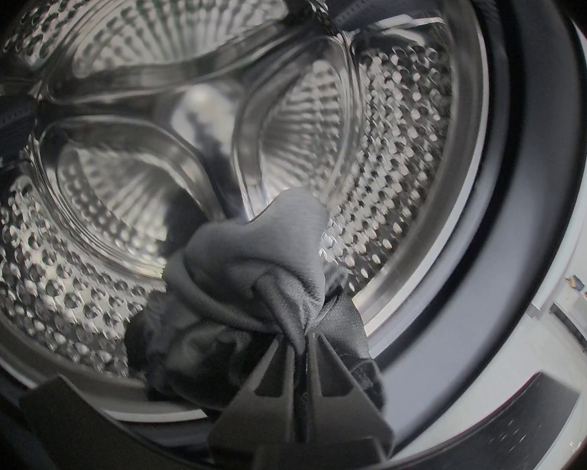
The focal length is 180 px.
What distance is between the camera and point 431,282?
102 mm

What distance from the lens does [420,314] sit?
3.91 inches

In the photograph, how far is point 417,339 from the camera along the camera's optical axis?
9.1cm

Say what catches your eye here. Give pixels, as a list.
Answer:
- bunched dark grey garment [256, 269]
- black rubber seal [513, 235]
- drum [174, 148]

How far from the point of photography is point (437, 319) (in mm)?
90

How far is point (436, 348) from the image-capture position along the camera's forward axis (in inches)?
3.17

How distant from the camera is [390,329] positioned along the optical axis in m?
0.106

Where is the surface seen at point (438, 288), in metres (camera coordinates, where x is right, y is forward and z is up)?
(0.102, 0.098, -0.037)

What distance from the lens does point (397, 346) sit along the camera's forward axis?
0.097 m

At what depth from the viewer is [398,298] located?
0.114 metres

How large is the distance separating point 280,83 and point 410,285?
267 mm

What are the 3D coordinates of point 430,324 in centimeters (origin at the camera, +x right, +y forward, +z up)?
(9.3, 9.2, -6.1)
